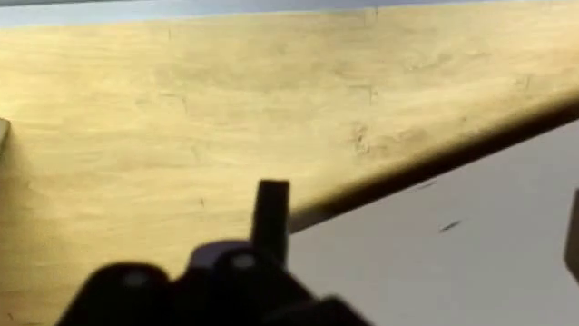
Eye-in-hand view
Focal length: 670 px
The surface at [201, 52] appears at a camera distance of 49.8cm.
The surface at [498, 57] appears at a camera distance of 50.0cm.
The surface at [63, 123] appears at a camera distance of 54.4cm.
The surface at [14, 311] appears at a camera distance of 72.7cm.
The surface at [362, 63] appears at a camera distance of 50.4cm.
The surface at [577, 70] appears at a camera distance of 50.8cm.
